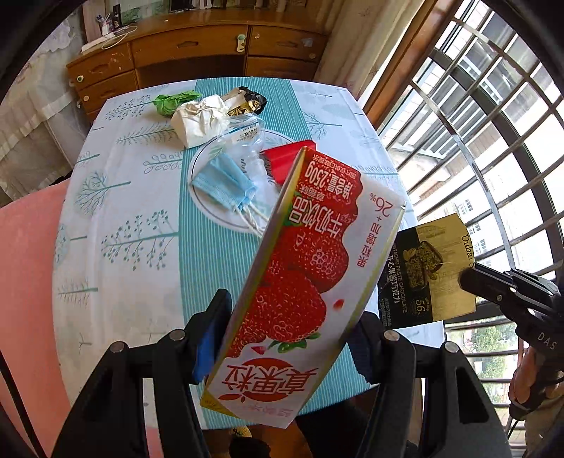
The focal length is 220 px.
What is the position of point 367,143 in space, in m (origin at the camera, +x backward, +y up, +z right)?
(-0.411, 0.205, 0.188)

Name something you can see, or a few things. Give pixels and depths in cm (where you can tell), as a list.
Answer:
- strawberry milk carton (302,275): 8.1 cm
- pink chair (25,282)

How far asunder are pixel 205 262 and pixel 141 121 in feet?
1.068

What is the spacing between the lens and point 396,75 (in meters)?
0.580

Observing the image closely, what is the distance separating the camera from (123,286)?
0.227 metres

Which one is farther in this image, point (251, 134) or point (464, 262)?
point (251, 134)

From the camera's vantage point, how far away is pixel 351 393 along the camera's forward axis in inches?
9.32

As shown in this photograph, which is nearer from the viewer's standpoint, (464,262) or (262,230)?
(464,262)

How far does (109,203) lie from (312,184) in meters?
0.333

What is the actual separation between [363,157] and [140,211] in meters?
0.407

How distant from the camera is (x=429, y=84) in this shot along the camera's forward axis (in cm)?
52.6

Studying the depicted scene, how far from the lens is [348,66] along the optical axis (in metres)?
0.585

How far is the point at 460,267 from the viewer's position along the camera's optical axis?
0.433ft

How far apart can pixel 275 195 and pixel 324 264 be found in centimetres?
24.9

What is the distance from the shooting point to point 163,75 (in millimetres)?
655

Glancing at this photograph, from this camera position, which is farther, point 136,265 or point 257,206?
point 257,206

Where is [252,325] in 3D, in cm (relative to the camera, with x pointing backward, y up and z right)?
(-8.1, -3.5, -1.1)

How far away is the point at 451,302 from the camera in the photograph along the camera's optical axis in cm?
13.6
